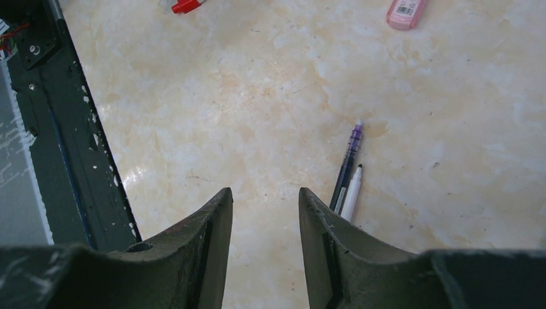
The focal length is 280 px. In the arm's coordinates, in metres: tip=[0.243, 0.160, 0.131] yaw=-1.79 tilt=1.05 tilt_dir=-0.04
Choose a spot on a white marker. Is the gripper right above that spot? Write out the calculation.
White marker: pixel (348, 209)
Spot straight below the gripper: (305, 197)
Offset right in the image ≈ 0.039 m
Offset up in the image ≈ -0.011 m
Image right, in the arm's axes = (cos(yaw), sin(yaw)) = (cos(-1.79), sin(-1.79)) = (-0.217, -0.976)
Image up, in the arm's axes = (-sin(yaw), cos(yaw)) = (0.976, -0.217)
Move = offset right × image right + offset up × image up = 0.039 × (-0.217, -0.976) + (-0.011) × (0.976, -0.217) = (-0.019, -0.036) m
New position = tip + move = (0.243, 0.160) + (-0.019, -0.036) = (0.224, 0.124) m
Length of the move = √((-0.019)² + (-0.036)²) = 0.041 m
Lined up (within 0.02 m)? 0.041 ≥ 0.02, so no
